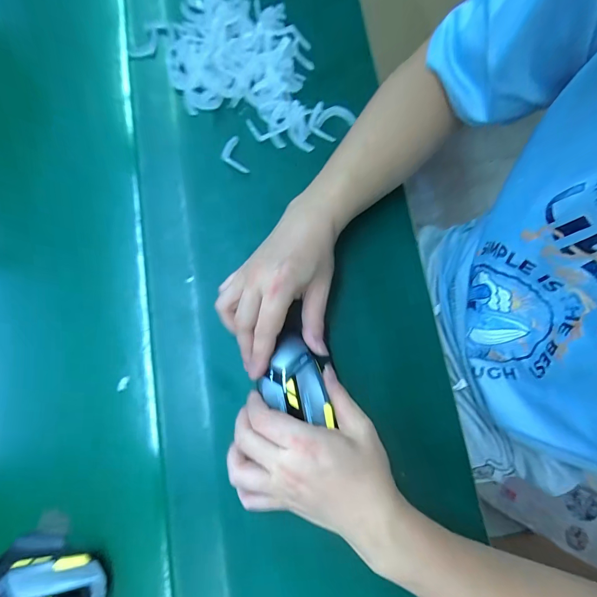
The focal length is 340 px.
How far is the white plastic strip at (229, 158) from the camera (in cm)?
39.1
